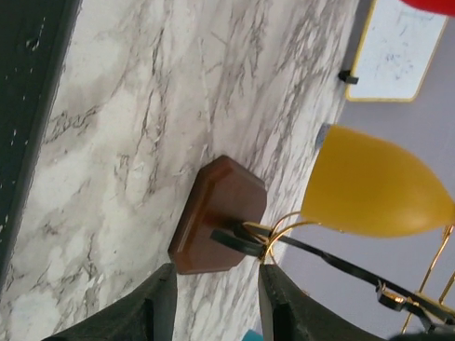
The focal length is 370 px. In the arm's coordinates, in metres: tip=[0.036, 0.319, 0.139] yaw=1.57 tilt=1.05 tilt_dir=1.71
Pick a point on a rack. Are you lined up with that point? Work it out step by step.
Rack: pixel (215, 269)
Spot straight below the gripper: (13, 177)
Offset right in the image ≈ 0.170 m
Offset up in the image ≈ -0.247 m
Image right, in the arm's axes = (cos(yaw), sin(yaw)) = (cos(1.57), sin(1.57)) = (0.001, 1.000)
Image up, in the arm's axes = (-sin(yaw), cos(yaw)) = (-1.000, 0.001)
Move = offset right · image right + offset up · image up = 0.170 · (0.001, 1.000) + (-0.247) · (-1.000, 0.001) = (0.247, 0.170) m
Goal = tip + move = (0.036, 0.319) + (0.247, 0.170) = (0.283, 0.489) m
Distance to move = √(0.247² + 0.170²) = 0.300 m
Lined up (within 0.02 m)? 0.300 ≥ 0.02, so no
